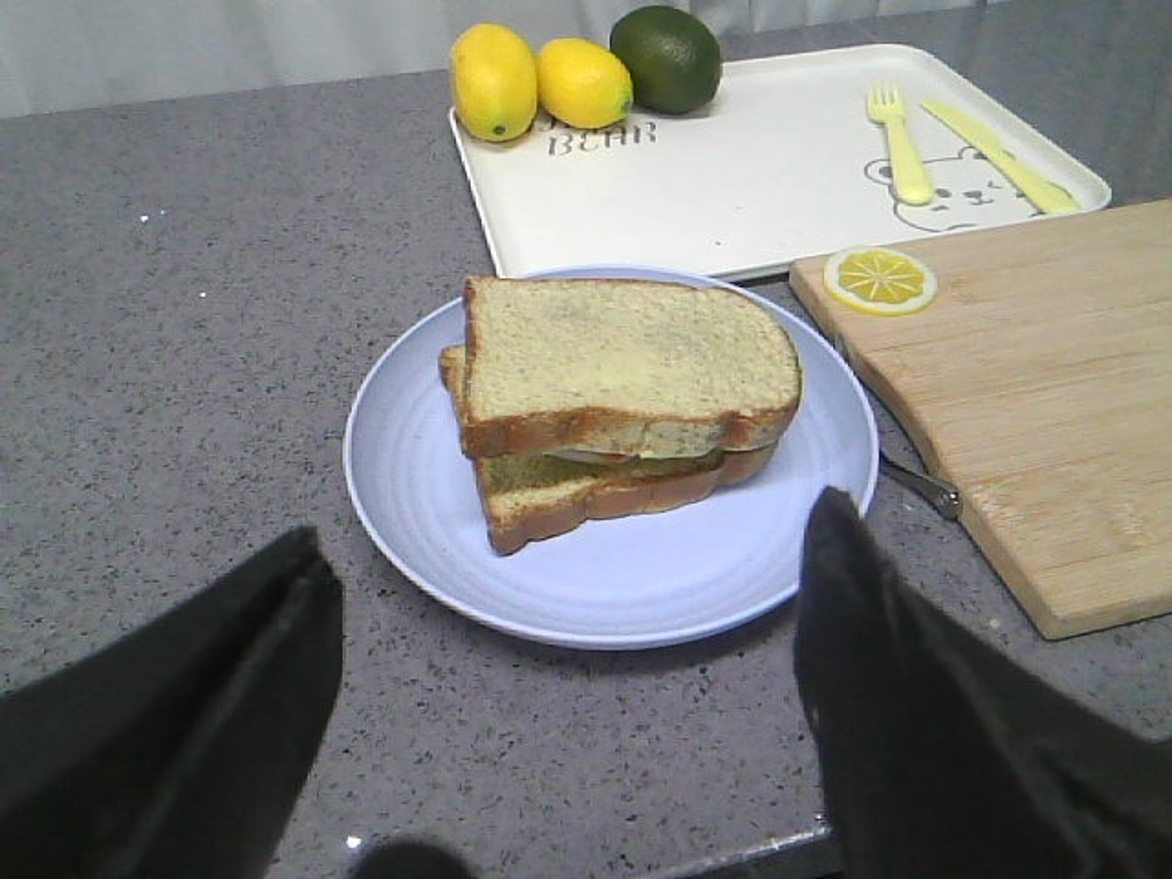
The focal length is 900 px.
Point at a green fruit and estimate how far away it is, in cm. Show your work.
Location: (669, 50)
Edge pixels: (632, 76), (712, 37)
Size in the image = √((712 − 632)² + (76 − 37)²) = 89 px
Actual size ≈ 6.1 cm
Distance from the camera = focal length × actual size / size in the image = 900 × 6.1 / 89 = 61.7 cm
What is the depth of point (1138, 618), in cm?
33.7
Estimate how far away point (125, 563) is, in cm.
37.3
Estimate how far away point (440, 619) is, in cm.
35.1
